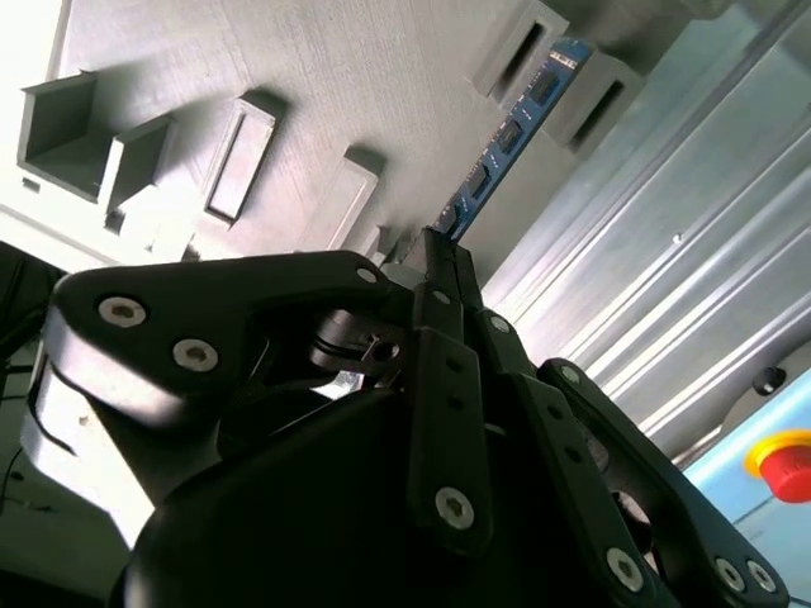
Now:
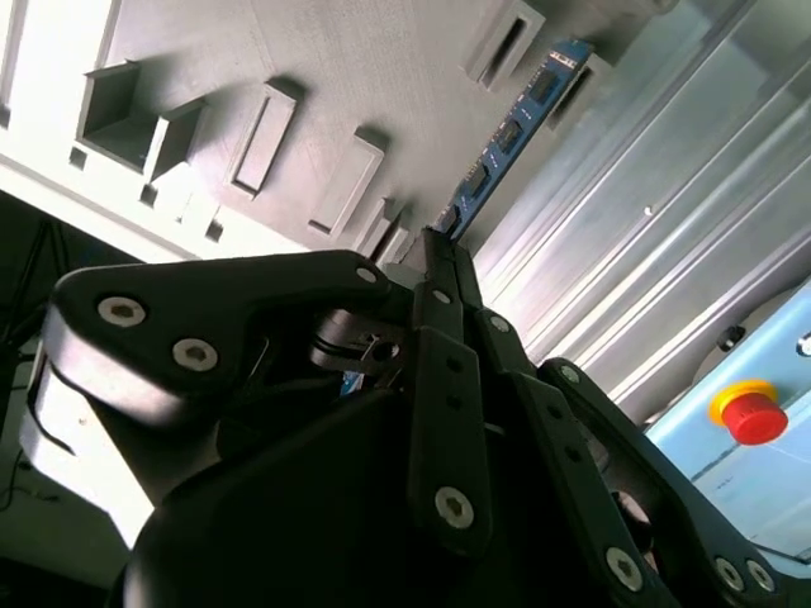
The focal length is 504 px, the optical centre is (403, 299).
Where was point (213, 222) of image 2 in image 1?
[188, 249]
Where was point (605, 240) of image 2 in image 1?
[628, 270]
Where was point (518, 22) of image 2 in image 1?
[536, 27]
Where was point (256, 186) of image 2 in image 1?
[233, 214]
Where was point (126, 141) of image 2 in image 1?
[79, 165]
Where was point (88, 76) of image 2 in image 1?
[26, 92]
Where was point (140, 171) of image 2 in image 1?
[93, 200]
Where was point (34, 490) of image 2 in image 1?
[27, 501]
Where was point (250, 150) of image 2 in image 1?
[224, 172]
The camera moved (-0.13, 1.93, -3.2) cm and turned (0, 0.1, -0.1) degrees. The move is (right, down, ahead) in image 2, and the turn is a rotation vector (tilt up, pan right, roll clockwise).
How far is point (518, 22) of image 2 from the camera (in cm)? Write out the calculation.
Match in image 1: (536, 27)
Lens distortion: small
Without the rotation = (536, 27) rotated by (0, -0.1, 0.1) degrees = (536, 27)
Parallax in x = 536 − 518 = 18 px
Pixels from centre = 536 − 403 = 133 px
Depth = (focal length × move right − pixels from centre × move ahead) ÷ parallax = (504 × (-0.13) − 133 × (-3.2)) ÷ 18 = (-65.52 − (-425.6)) ÷ 18 = 360.08 ÷ 18 = 20.0 cm
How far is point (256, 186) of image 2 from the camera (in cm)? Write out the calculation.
Match in image 1: (233, 214)
Lens distortion: small
Without the rotation = (233, 214) rotated by (0, -0.1, 0.1) degrees = (232, 214)
Parallax in y = 214 − 186 = 28 px
Pixels from centre = 214 − 299 = -85 px
Depth = (focal length × move down − pixels from centre × move ahead) ÷ parallax = (504 × 1.93 − (-85) × (-3.2)) ÷ 28 = (972.72 − 272) ÷ 28 = 700.72 ÷ 28 = 25.0 cm
